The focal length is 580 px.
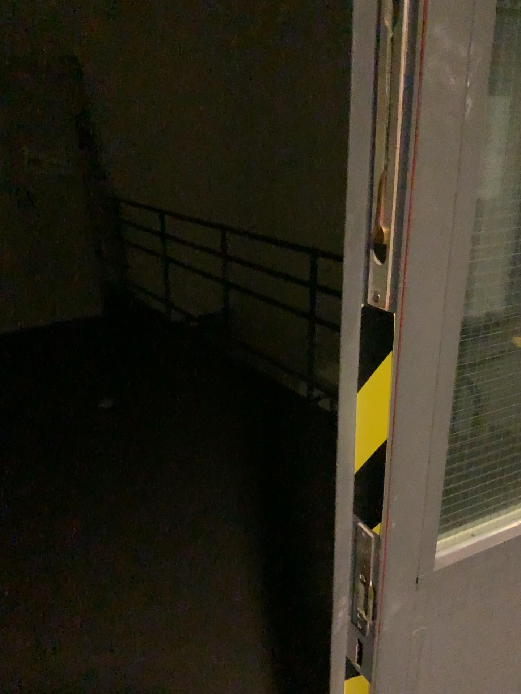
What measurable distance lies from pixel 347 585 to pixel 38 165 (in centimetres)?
442

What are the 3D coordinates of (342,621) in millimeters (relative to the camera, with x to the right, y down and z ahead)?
(94, 322, 661)

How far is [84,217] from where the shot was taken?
4.63 metres

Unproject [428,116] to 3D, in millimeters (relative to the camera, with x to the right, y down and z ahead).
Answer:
(131, -172, 447)

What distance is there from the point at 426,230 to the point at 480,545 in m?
0.38

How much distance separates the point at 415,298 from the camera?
520mm

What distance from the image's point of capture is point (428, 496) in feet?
1.89

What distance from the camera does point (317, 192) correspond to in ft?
15.3

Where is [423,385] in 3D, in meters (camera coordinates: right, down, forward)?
(0.15, 0.04, 0.53)

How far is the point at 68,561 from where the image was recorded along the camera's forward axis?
210 centimetres

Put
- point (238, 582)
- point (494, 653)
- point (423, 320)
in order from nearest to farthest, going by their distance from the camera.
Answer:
point (423, 320) → point (494, 653) → point (238, 582)

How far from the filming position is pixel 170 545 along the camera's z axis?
2.18 meters

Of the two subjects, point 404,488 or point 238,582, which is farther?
point 238,582

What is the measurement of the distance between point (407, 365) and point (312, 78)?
443 centimetres

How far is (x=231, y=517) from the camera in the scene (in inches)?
91.6

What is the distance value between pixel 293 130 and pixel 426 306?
4.57m

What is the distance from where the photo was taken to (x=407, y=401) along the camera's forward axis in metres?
0.54

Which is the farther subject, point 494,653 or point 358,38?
point 494,653

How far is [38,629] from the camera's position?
1829 mm

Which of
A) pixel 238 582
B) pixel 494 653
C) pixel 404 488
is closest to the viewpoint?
pixel 404 488

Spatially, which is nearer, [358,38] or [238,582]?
[358,38]

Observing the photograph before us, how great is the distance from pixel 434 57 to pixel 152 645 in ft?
5.95

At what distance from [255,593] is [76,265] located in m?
3.44
